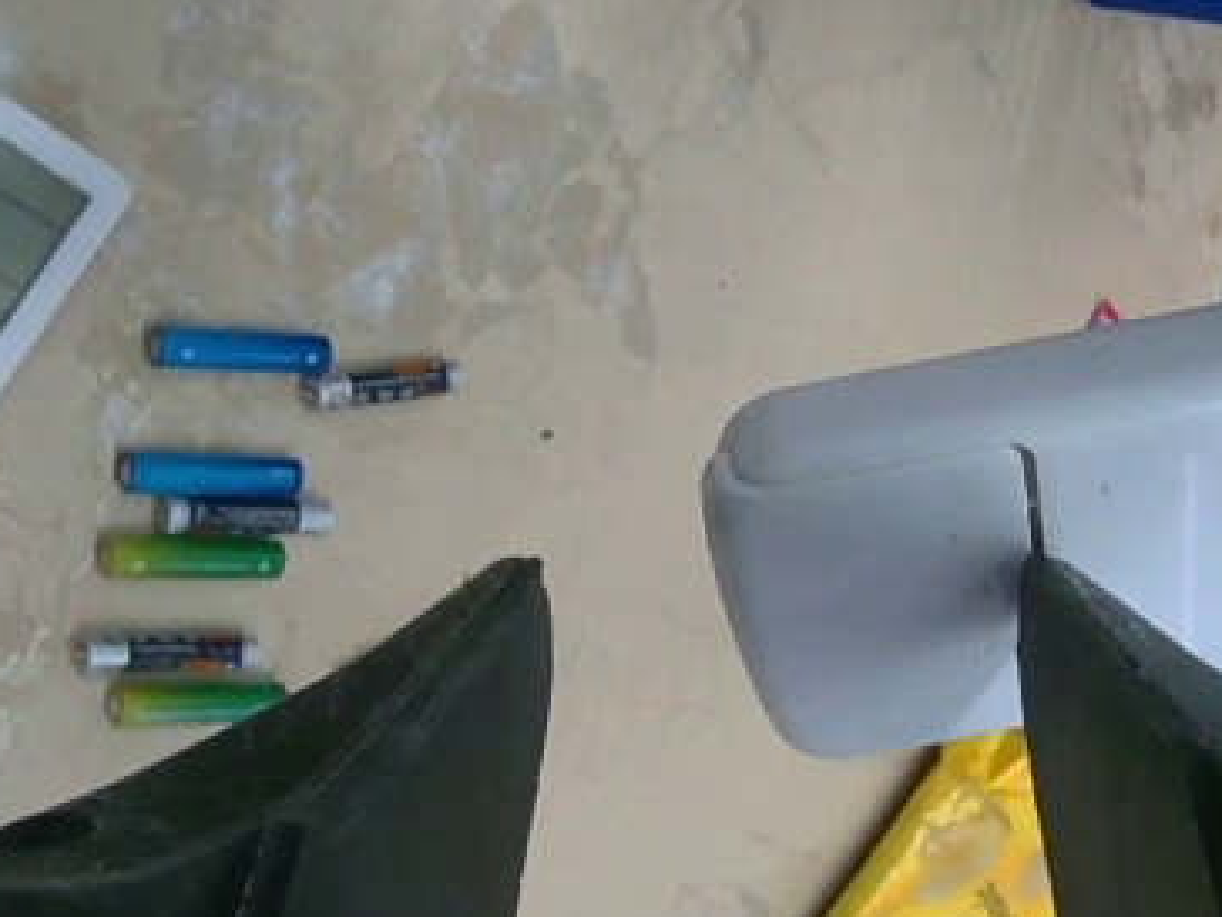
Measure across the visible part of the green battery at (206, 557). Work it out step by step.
Real span: about 4.3 cm
Edge pixels: (99, 557), (283, 557)
Apparent span = 283 - 99 = 184 px
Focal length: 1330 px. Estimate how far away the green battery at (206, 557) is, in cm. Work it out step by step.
Distance = focal length * real span / apparent span = 1330 * 4.3 / 184 = 31.1 cm
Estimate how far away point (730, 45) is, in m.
0.421
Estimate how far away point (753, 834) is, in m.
0.502
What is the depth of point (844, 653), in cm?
15.4
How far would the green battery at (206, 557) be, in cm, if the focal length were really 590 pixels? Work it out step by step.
Distance = focal length * real span / apparent span = 590 * 4.3 / 184 = 13.8 cm
